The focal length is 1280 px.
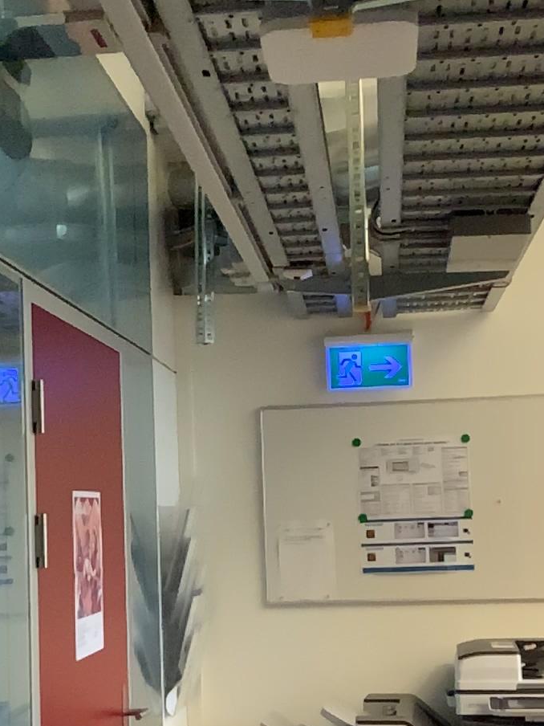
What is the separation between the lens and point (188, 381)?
483cm

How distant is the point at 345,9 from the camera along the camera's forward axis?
173 cm

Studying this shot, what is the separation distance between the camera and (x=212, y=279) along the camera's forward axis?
4.80 meters

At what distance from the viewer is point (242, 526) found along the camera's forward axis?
15.6ft

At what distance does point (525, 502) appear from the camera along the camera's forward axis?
15.3ft

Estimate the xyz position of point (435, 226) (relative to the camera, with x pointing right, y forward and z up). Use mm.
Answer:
(445, 3528, 374)

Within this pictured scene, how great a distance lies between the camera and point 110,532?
3527 millimetres

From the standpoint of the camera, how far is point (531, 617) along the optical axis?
4.63 meters

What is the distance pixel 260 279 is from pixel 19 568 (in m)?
1.54

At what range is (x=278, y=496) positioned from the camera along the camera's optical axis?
15.6 ft

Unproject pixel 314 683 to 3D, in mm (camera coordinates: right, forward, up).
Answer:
(159, 4688, -1182)

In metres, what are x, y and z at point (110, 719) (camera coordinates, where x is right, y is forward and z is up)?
(-0.43, 3.38, -0.95)

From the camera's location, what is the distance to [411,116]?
246 cm
